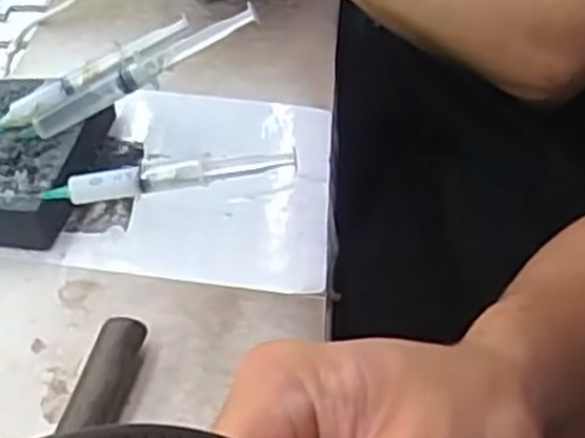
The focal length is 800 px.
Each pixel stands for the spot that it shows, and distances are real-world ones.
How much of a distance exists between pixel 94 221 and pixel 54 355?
9.7 cm

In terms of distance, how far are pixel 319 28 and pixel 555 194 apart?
0.332m

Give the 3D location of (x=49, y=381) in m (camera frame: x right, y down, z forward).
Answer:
(-0.127, 0.085, 0.427)

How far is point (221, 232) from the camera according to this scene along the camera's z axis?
502 mm

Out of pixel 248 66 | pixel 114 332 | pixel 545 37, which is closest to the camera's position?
pixel 114 332

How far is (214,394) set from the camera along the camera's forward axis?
423 mm

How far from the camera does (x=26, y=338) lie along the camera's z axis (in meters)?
0.445

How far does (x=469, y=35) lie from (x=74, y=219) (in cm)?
30.1

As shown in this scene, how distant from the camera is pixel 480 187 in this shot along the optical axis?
0.827 metres

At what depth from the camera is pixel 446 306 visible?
2.900 feet

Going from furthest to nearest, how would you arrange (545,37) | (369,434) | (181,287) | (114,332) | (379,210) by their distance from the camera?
(379,210) > (545,37) > (181,287) > (114,332) > (369,434)

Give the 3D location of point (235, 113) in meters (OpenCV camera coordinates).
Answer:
(-0.042, -0.077, 0.585)

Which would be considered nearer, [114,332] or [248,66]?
[114,332]

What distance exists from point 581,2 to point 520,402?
0.397 meters

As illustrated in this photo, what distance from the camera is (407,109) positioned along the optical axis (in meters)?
0.767

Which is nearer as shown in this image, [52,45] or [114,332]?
[114,332]

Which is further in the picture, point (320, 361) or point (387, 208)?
point (387, 208)

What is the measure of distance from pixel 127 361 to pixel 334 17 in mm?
374

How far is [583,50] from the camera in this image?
567mm

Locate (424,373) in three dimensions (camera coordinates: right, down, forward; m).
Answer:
(0.038, 0.044, 0.236)

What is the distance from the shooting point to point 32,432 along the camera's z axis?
410mm

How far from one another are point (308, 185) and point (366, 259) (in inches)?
13.55

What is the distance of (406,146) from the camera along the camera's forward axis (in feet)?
2.593
